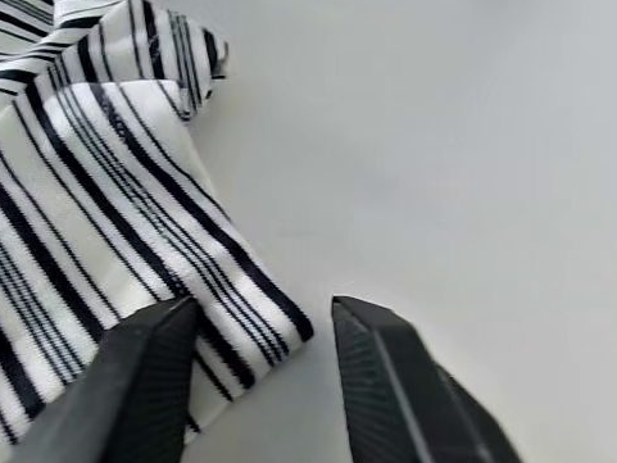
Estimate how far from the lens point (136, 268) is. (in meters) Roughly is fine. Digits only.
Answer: 0.09
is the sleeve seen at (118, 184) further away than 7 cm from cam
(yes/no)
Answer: Yes.
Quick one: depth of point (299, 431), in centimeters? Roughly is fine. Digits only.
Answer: 8
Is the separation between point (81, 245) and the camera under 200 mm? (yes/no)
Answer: Yes.
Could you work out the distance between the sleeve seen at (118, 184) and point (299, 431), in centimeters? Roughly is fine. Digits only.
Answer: 8
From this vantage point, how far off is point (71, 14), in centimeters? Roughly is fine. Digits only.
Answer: 13
